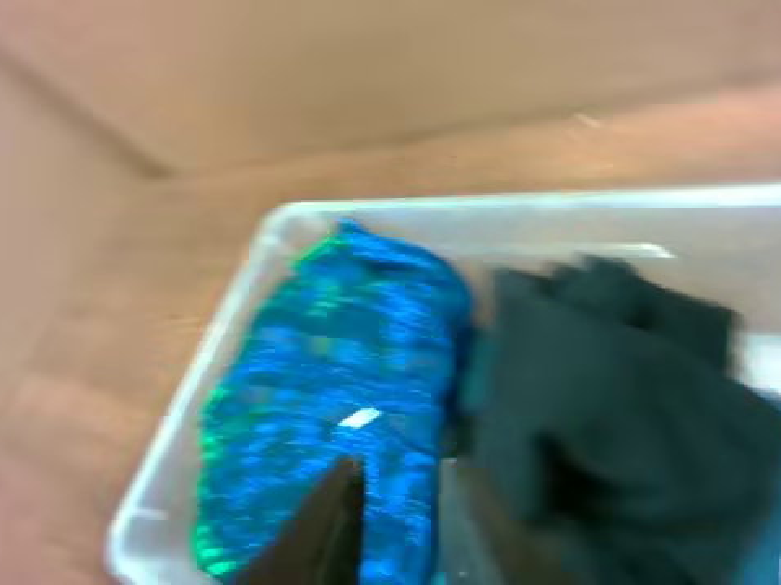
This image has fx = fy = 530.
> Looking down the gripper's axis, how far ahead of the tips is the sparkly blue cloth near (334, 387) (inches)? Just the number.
7.5
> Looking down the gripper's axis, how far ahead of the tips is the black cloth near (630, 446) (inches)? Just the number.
4.0
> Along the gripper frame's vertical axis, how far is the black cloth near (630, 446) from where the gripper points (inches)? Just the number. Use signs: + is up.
-3.1
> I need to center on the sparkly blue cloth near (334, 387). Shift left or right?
left
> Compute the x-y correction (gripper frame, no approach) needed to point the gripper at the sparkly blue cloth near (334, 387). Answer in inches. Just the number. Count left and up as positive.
(1.6, -4.4)
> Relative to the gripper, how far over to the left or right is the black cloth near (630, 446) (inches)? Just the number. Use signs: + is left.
-3.8
